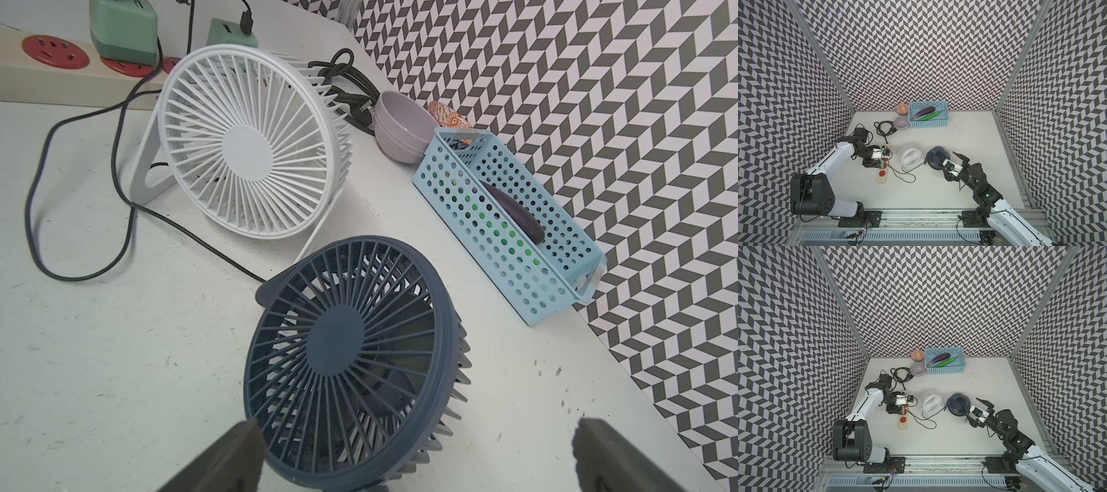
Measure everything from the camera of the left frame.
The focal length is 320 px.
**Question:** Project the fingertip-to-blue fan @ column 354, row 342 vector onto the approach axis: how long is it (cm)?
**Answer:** The blue fan @ column 354, row 342: 7 centimeters.

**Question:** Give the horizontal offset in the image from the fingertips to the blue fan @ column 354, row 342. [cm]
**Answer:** Close to 3 centimeters left.

